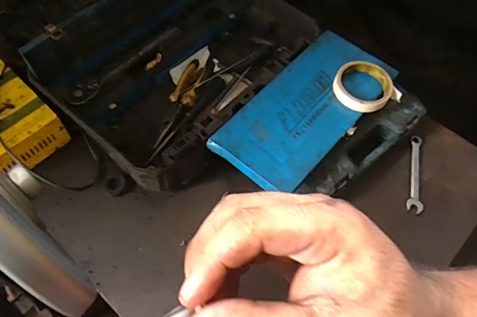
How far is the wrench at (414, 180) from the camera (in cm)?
66.3
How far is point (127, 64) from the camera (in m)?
0.677
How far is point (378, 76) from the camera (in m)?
0.615
